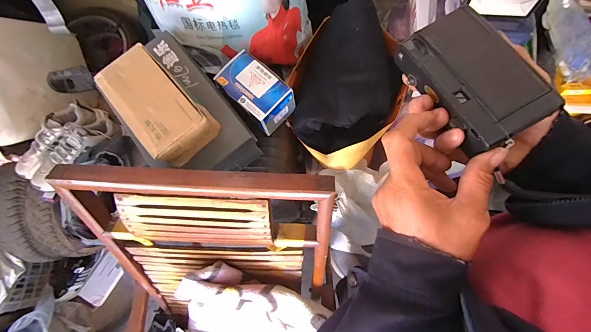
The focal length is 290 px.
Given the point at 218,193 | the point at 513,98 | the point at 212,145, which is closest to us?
the point at 513,98

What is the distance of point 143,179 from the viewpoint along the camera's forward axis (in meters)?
0.44

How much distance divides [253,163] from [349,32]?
341mm

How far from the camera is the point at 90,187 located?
0.44 m

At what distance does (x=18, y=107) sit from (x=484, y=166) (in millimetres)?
1004

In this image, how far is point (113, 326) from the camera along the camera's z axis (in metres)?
1.06

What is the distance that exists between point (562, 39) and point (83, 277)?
1.48 m

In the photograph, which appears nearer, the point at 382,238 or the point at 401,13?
the point at 382,238

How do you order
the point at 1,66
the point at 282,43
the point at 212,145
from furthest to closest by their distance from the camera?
the point at 1,66 → the point at 282,43 → the point at 212,145

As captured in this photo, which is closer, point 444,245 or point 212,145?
point 444,245

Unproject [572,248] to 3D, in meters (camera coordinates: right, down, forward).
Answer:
(0.209, 0.062, 0.220)

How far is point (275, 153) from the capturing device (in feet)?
2.13

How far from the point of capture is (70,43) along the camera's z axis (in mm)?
890

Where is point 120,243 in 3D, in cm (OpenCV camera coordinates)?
(-32.9, 14.5, 54.9)

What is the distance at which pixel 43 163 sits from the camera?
0.72 meters

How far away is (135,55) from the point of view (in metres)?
0.50

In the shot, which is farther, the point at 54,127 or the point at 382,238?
the point at 54,127

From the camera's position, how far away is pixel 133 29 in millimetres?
1104

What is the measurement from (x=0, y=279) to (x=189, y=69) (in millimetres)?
848

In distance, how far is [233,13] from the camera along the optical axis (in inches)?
21.16

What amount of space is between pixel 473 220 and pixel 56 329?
49.94 inches

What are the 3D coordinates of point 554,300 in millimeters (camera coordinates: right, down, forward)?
(177, 92, 200)

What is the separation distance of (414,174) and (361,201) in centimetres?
53.2
